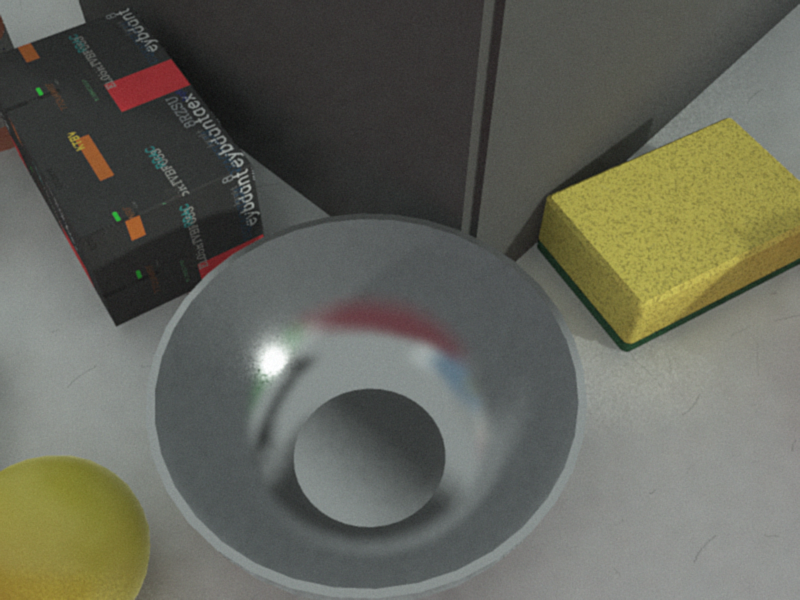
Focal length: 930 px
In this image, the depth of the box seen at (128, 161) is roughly 15.6 in.
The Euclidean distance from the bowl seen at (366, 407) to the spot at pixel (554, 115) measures 5.7 in.
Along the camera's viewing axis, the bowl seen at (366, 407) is 15.6 in out.
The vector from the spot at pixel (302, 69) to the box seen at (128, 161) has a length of 3.3 in.
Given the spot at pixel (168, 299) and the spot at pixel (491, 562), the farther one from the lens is the spot at pixel (168, 299).
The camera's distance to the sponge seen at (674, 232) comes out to 16.2 in.
